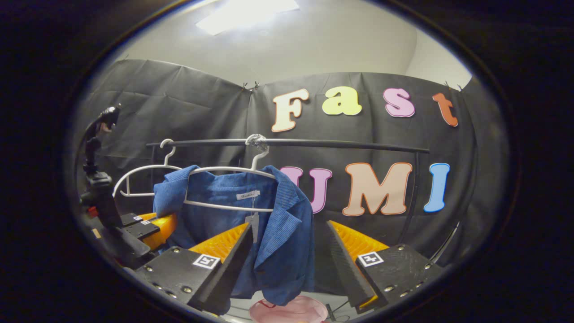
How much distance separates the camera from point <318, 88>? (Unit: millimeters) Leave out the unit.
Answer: 824
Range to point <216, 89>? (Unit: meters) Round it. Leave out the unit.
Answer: 0.83
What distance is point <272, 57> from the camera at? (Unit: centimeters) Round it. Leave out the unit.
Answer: 88
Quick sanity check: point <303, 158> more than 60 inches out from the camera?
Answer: Nope.
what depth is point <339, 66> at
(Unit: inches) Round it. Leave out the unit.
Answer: 32
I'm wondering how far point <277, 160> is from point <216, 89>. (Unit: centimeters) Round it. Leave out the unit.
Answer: 77
